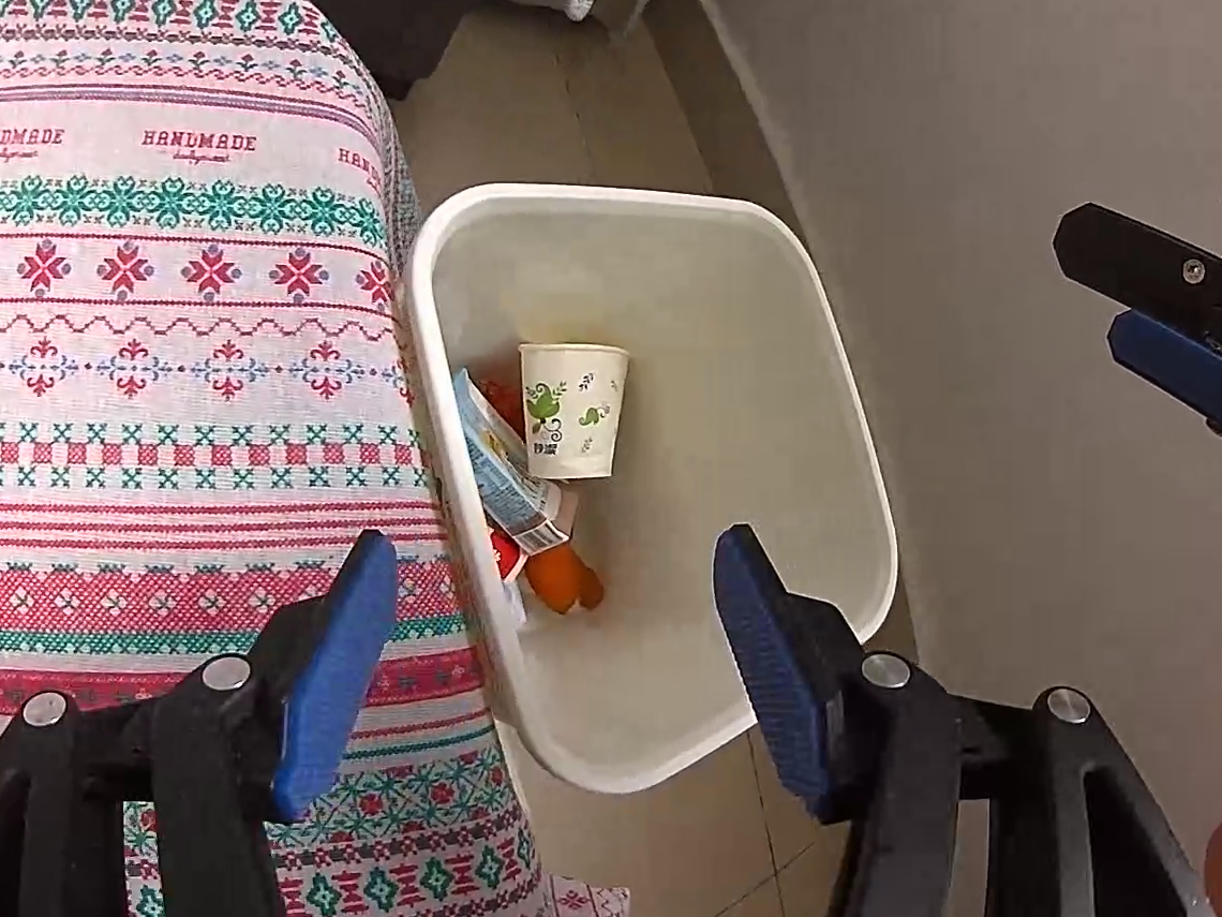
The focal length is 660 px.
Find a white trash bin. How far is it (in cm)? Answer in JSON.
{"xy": [744, 422], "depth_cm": 37.9}
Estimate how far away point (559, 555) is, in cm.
45.7
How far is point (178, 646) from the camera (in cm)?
15.1
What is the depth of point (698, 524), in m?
0.42
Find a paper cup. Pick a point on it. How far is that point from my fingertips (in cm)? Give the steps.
Where the fingertips would meet: at (555, 551), depth ≈ 13.1 cm
Paper cup: at (571, 383), depth ≈ 39.5 cm
Ahead = object depth − fingertip depth = 39.5 − 13.1 = 26.4 cm
Right of the fingertips ≈ 1.0 cm
Down from the fingertips ≈ -3.3 cm
Distance = √(ahead² + right² + down²) = √(26.4² + 1.0² + (-3.3)²) = 26.6 cm
